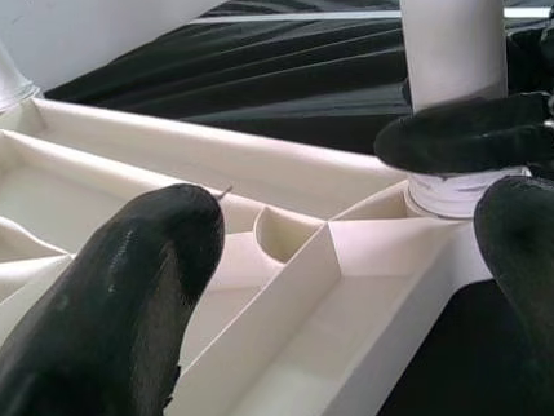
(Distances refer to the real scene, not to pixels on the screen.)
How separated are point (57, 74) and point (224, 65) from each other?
0.25 meters

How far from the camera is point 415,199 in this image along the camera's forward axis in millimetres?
227

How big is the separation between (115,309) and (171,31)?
776 mm

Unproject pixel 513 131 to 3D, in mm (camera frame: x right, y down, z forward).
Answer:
(82, -26, 177)

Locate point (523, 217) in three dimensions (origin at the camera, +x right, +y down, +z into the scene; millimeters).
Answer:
(39, 2, 83)

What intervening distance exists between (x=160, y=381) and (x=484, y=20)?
0.548ft

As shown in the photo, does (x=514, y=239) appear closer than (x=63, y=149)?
Yes

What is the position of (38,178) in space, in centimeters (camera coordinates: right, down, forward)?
(-18.5, -2.3, 42.4)

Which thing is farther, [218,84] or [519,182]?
[218,84]

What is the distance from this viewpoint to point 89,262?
70mm

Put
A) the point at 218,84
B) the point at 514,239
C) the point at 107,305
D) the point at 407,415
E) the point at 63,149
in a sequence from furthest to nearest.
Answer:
the point at 218,84
the point at 63,149
the point at 407,415
the point at 514,239
the point at 107,305

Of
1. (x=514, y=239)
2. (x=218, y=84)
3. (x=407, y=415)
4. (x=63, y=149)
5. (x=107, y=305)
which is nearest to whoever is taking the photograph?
(x=107, y=305)

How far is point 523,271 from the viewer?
8.6 centimetres

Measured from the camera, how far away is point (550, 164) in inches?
7.14

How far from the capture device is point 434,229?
21.6 cm

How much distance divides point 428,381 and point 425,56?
0.404 feet

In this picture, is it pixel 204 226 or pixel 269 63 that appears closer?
pixel 204 226

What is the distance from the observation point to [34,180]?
0.42 metres

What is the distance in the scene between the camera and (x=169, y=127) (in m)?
0.39

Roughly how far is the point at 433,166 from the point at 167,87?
0.43 metres

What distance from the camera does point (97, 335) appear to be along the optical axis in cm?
6.1

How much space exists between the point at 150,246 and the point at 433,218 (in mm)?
165

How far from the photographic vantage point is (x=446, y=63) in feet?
0.63
